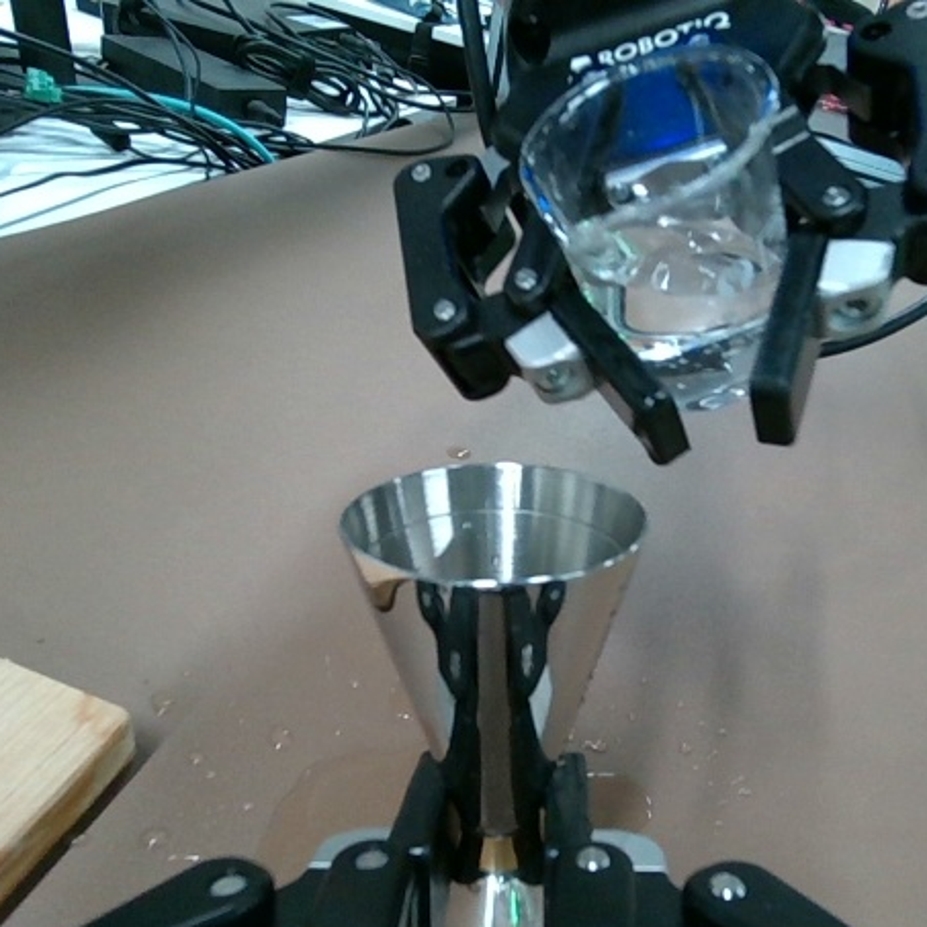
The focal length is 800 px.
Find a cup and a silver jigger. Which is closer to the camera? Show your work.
Cup: pixel (651, 162), depth ≈ 17.5 cm
Silver jigger: pixel (488, 629), depth ≈ 10.7 cm
Comparison: 10.7 < 17.5
Closer to the camera: silver jigger
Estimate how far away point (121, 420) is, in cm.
34.9
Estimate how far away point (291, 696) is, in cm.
25.3
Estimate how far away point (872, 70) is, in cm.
19.4
